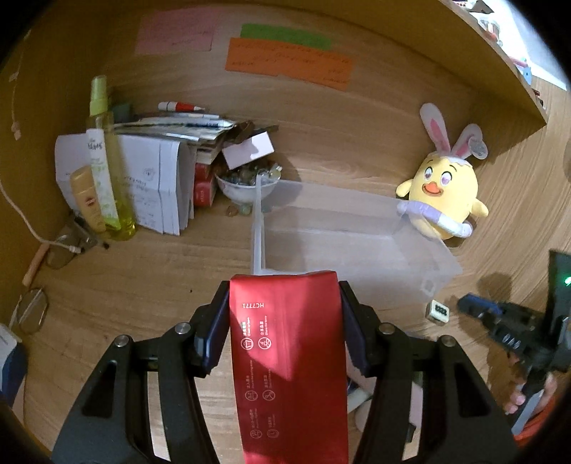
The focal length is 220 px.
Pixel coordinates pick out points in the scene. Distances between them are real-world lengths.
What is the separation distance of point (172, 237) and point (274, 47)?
13.20 inches

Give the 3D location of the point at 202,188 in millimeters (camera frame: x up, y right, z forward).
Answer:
(62, -121, 299)

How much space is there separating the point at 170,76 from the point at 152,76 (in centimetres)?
3.5

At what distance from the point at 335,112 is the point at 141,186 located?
1.095 feet

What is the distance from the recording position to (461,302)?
0.189m

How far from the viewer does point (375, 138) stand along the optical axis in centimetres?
38.2

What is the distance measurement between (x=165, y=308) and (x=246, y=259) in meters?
0.118

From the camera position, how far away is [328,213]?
327 millimetres

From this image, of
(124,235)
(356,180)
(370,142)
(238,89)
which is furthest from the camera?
(356,180)

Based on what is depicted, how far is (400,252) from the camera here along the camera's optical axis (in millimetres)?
340

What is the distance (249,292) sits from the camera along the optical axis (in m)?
0.101

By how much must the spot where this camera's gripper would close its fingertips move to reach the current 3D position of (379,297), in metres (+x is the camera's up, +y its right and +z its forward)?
(-0.037, 0.103, 0.086)

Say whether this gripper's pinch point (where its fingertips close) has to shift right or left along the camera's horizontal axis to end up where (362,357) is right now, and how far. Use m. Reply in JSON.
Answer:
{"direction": "right", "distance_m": 0.029}

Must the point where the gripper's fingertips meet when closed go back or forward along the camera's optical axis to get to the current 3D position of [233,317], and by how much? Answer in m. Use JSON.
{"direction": "back", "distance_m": 0.035}

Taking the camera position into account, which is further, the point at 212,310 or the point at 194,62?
the point at 194,62

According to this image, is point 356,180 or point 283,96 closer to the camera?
point 283,96

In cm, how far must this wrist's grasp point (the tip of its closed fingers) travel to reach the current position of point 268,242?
17.3

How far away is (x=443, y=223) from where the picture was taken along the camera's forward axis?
0.311m

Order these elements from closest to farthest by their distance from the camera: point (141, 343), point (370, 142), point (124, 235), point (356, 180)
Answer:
point (141, 343)
point (124, 235)
point (370, 142)
point (356, 180)

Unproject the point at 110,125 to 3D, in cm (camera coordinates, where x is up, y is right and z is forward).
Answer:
(11.8, -19.7, 16.5)

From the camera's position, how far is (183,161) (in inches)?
9.25

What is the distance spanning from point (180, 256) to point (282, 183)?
6.47 inches

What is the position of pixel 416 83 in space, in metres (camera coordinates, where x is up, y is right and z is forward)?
(0.291, 0.258, 0.302)

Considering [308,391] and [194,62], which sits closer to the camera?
[308,391]

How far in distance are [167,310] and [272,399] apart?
0.166 meters

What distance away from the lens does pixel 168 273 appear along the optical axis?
0.230 meters

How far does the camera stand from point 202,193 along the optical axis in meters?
0.304
